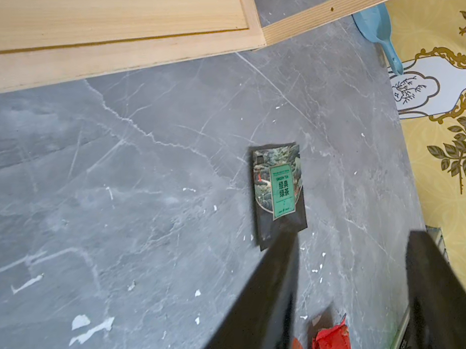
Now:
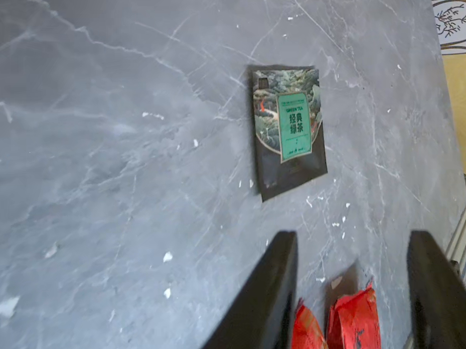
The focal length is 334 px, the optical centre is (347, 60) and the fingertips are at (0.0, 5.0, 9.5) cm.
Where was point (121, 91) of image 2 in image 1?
[171, 174]
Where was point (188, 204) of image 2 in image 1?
[210, 254]
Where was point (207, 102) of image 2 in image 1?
[222, 177]
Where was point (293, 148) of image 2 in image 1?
[281, 208]
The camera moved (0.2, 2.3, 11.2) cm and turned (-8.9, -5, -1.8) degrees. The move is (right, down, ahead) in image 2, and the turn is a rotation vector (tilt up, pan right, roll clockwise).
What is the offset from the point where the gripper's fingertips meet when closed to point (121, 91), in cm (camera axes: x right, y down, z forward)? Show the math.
Match in image 1: (171, 174)
Lens distortion: small
With the camera's turn undone = (171, 174) rotated by (8.9, 5, 1.8) degrees = (210, 111)
Shift in x = 210 − 121 = 89 px
Pixels from centre = 210 − 347 = -137 px
Depth = (focal length × move right − pixels from centre × move ahead) / shift = (334 × 0.2 − (-137) × 11.2) / 89 = (66.8 − (-1534.4)) / 89 = 1601.2 / 89 = 18.0 cm
Right of the camera ≈ -12.2 cm
Down from the camera ≈ 1.5 cm
From the fingertips = (right, down, depth) − fingertips = (-12.2, 1.5, 18.0) − (0.0, 5.0, 9.5) = (-12.2, -3.5, 8.5) cm
Would the fingertips close on that exact spot? no
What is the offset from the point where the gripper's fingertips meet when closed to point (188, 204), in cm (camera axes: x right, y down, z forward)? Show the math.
Match in image 1: (210, 254)
Lens distortion: small
With the camera's turn undone = (210, 254) rotated by (8.9, 5, 1.8) degrees = (247, 182)
Shift in x = 247 − 188 = 59 px
Pixels from centre = 247 − 347 = -100 px
Depth = (focal length × move right − pixels from centre × move ahead) / shift = (334 × 0.2 − (-100) × 11.2) / 59 = (66.8 − (-1120)) / 59 = 1186.8 / 59 = 20.1 cm
Right of the camera ≈ -9.7 cm
Down from the camera ≈ 8.2 cm
From the fingertips = (right, down, depth) − fingertips = (-9.7, 8.2, 20.1) − (0.0, 5.0, 9.5) = (-9.7, 3.2, 10.6) cm
Would the fingertips close on that exact spot? no
